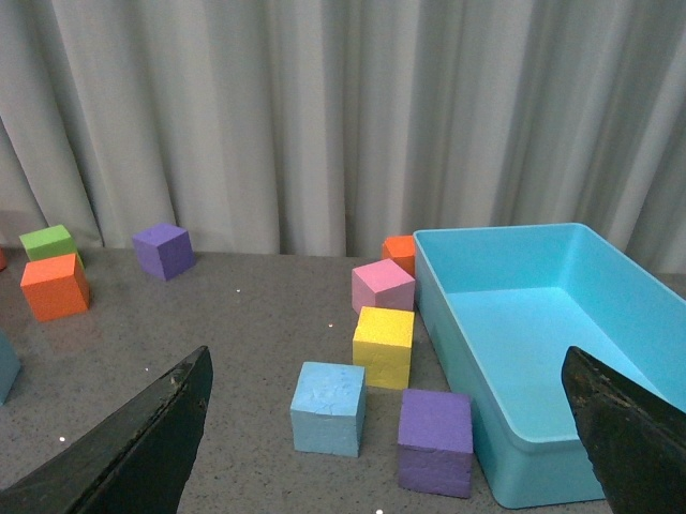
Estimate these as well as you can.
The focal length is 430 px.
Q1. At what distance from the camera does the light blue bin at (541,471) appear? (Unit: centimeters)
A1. I'd say 30.9 cm.

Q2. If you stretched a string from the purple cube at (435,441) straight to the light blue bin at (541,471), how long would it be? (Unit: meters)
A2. Straight line: 0.078 m.

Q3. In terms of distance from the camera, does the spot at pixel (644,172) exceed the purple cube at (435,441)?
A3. yep

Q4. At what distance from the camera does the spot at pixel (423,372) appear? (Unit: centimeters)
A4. 47.6 cm from the camera.

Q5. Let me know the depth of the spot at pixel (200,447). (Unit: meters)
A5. That's 0.397 m.

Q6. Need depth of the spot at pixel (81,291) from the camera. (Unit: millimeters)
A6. Close to 568 mm.

